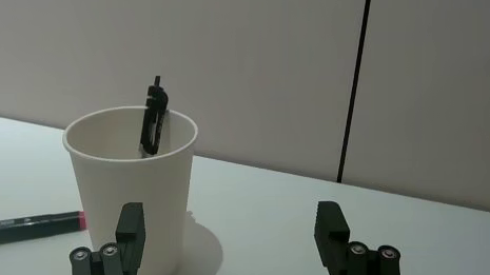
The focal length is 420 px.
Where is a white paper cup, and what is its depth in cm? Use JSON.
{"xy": [114, 176], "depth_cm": 23.9}
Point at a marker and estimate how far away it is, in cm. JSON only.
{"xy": [35, 227], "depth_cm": 34.2}
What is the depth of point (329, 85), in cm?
40.6
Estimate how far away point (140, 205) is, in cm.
16.9
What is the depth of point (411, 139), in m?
0.397
